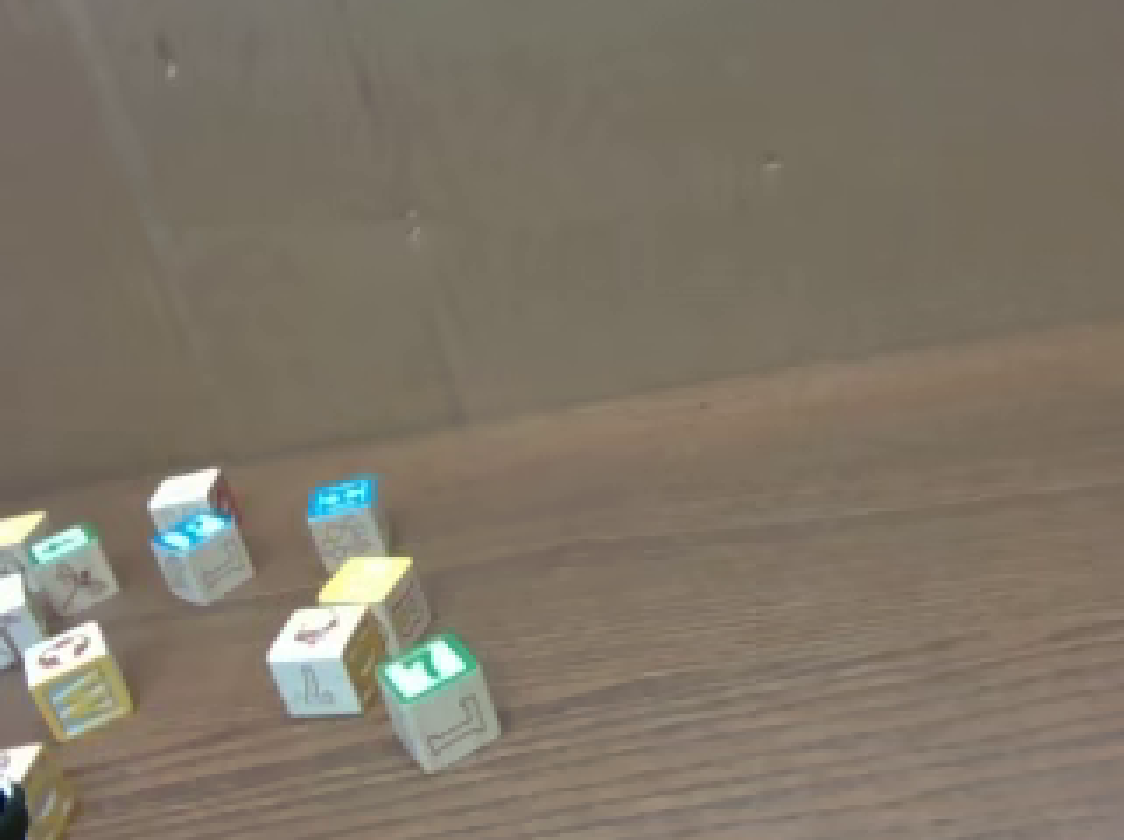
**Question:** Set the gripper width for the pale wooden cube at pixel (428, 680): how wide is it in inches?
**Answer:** 1.3 inches

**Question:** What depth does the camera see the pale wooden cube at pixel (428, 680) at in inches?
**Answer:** 15.1 inches

